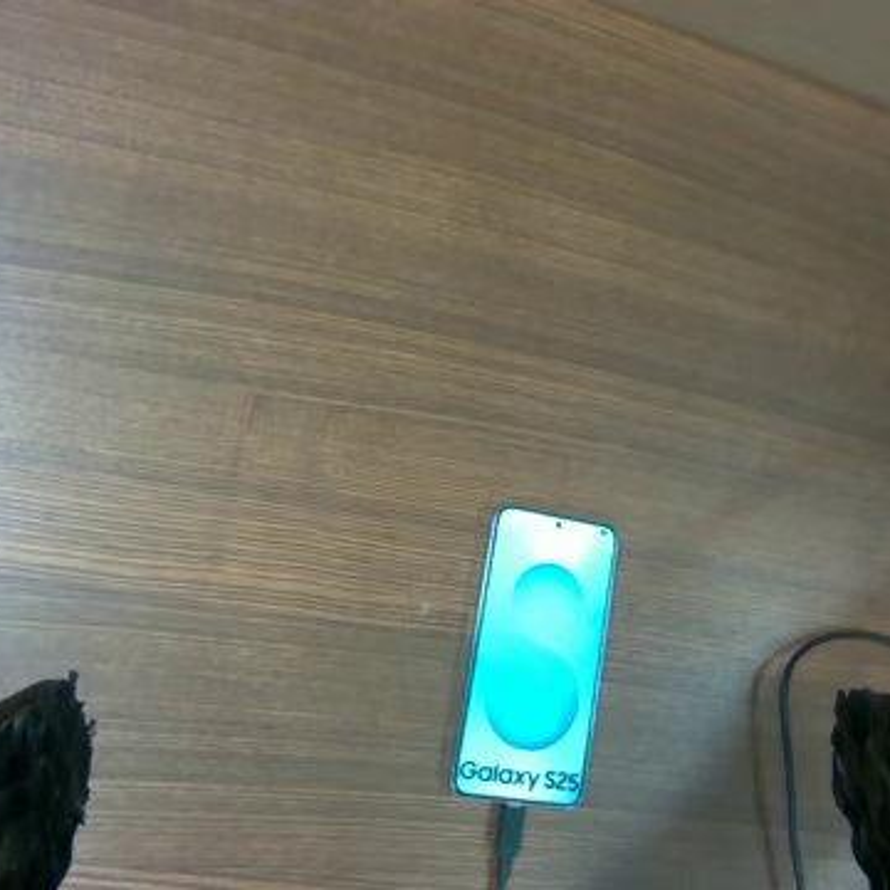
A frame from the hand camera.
Q: Suppose the camera sits at the origin with axes x forward, y right, z down. Where, in millimeters, is the phone?
A: (415, 31, 107)
